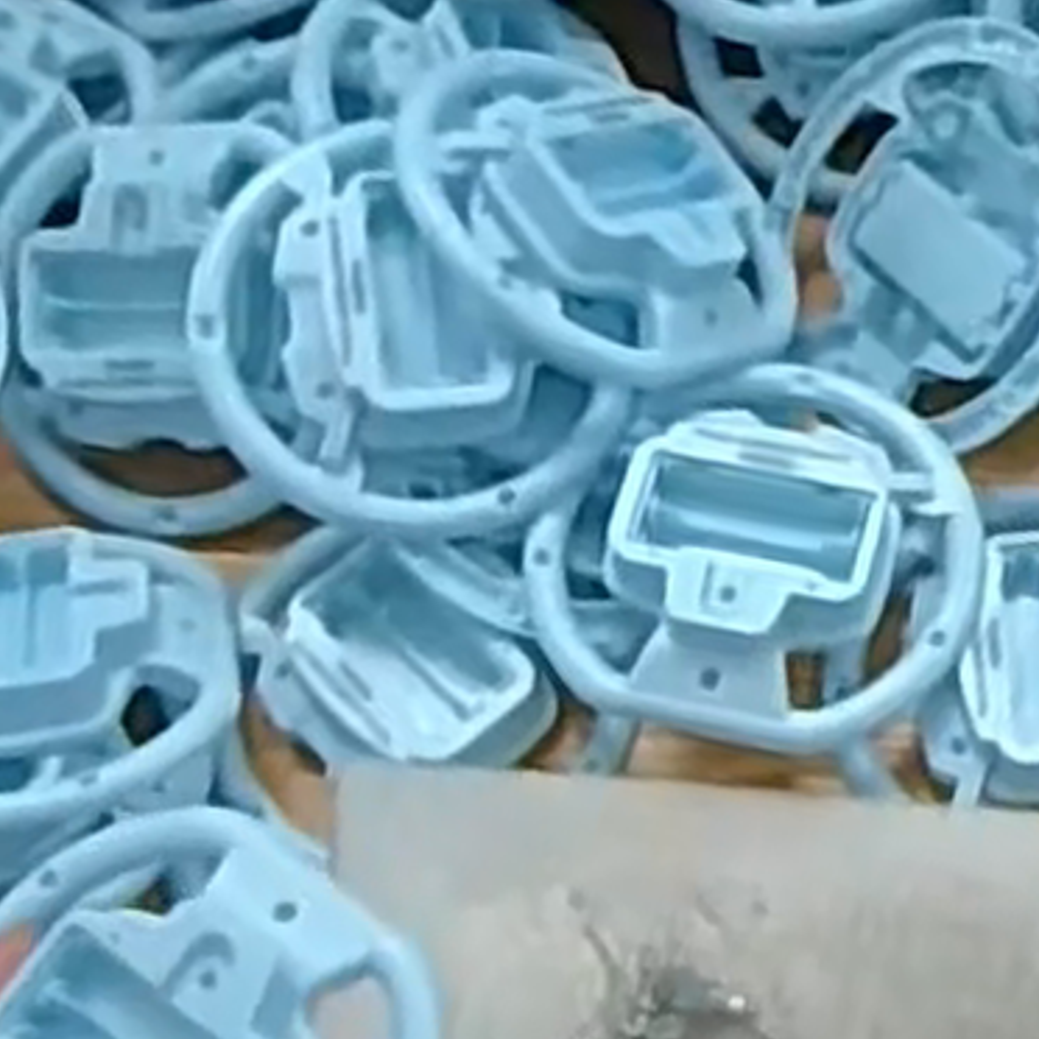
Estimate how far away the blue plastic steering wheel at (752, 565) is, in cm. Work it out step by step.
Edges: (520, 562), (985, 562)
Real span ≈ 10.8 cm
Span in the image = 985 - 520 = 465 px
Focal length ≈ 2100 px
Distance = focal length × real span / span in the image = 2100 × 10.8 / 465 = 48.8 cm
